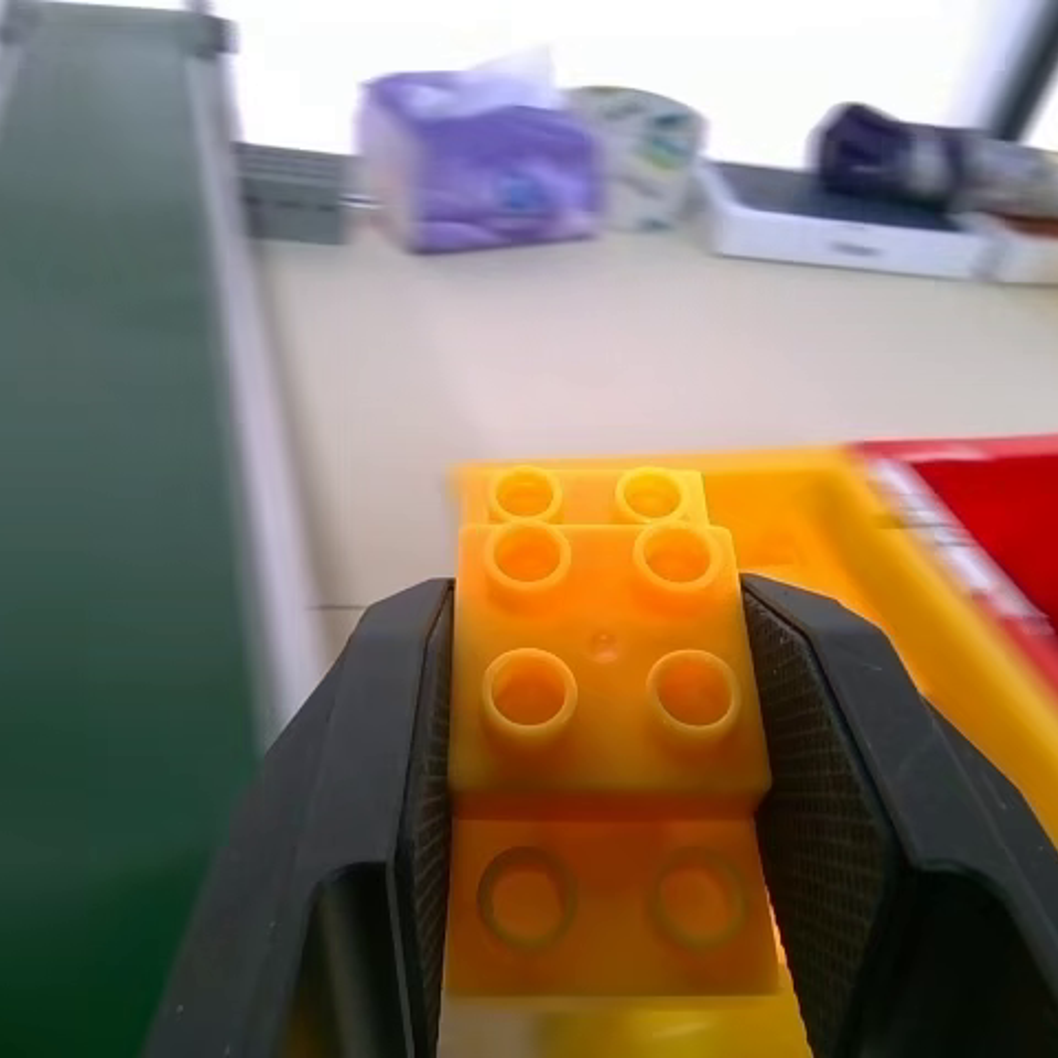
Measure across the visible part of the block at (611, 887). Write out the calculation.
True size ≈ 1.5 cm
Endpoints: (611, 824), (612, 996)
Apparent size = √((612 − 611)² + (996 − 824)²) = 172 px
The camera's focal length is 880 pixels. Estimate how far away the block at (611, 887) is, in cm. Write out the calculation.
Distance from the camera = focal length × true size / apparent size = 880 × 1.5 / 172 = 7.7 cm
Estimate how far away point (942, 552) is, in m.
0.22
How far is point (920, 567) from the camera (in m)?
0.21
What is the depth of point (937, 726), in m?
0.07
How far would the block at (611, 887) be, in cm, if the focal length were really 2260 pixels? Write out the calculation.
Distance from the camera = focal length × true size / apparent size = 2260 × 1.5 / 172 = 19.7 cm
